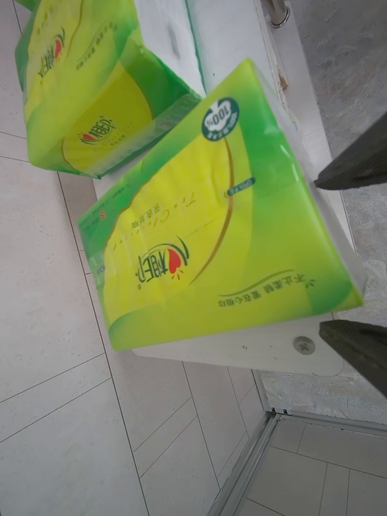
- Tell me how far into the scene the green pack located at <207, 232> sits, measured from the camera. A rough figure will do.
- Approximately 9 cm.
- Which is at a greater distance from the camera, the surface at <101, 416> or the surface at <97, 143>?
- The surface at <101, 416> is more distant.
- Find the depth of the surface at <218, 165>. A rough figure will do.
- Its depth is about 9 cm.
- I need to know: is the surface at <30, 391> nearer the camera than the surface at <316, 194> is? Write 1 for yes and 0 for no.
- 0
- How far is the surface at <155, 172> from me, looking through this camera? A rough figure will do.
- It's 11 cm away.
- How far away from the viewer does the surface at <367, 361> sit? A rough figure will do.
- About 6 cm.
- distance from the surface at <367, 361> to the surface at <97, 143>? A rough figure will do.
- Looks like 20 cm.
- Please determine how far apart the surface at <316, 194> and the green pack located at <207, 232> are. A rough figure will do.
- About 4 cm apart.
